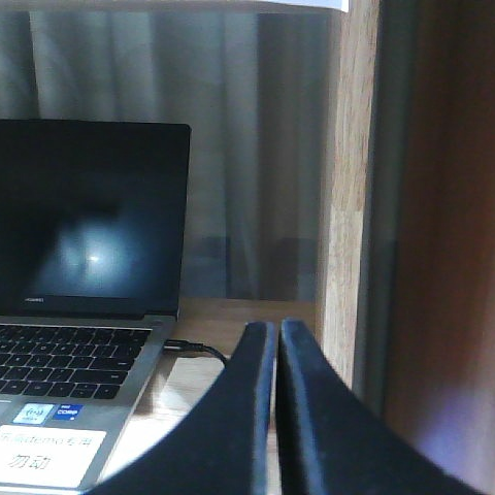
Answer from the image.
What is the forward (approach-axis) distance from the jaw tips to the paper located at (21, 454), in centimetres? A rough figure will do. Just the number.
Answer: 17
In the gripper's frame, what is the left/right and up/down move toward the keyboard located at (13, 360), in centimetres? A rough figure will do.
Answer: left by 23 and down by 20
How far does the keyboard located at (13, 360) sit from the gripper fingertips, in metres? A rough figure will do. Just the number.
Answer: 0.42
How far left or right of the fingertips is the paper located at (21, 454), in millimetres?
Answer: left by 171
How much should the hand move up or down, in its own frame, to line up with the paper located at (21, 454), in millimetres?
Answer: down by 197
